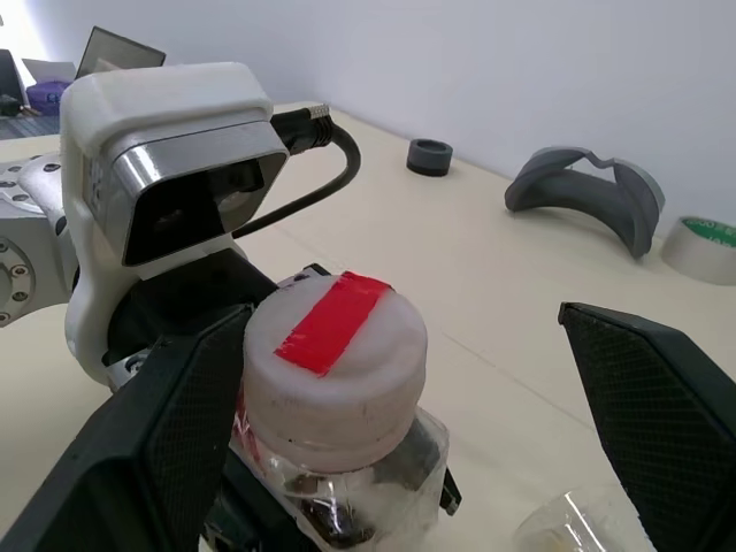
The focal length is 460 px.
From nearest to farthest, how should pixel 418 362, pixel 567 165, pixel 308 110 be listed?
1. pixel 418 362
2. pixel 308 110
3. pixel 567 165

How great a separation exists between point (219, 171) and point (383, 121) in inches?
28.44

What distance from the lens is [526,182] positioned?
0.54 m

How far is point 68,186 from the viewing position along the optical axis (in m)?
0.11

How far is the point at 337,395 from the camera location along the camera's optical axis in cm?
8.5

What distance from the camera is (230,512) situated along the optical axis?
0.342 ft

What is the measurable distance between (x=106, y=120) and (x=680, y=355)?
113mm

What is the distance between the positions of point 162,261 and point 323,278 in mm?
61

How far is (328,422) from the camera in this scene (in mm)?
86

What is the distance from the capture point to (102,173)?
3.83 inches

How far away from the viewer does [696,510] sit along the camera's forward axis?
0.06 m

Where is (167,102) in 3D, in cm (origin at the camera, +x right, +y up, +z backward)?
(-4.3, 3.8, -9.8)

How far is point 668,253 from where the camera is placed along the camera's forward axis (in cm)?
50.7

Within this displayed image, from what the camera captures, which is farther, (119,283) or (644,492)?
(119,283)

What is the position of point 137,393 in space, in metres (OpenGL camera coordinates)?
(-0.033, -0.017, -0.064)

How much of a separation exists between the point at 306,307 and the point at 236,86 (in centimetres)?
5.6

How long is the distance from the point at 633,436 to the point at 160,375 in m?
0.08

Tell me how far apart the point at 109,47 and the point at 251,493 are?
112.9 cm

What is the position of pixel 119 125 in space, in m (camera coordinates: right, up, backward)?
(-0.050, 0.031, -0.092)

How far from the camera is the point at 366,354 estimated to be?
0.09 meters

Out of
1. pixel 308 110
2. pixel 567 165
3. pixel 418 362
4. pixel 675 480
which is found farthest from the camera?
pixel 567 165

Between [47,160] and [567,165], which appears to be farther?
[567,165]

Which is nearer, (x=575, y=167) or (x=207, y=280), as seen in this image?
(x=207, y=280)
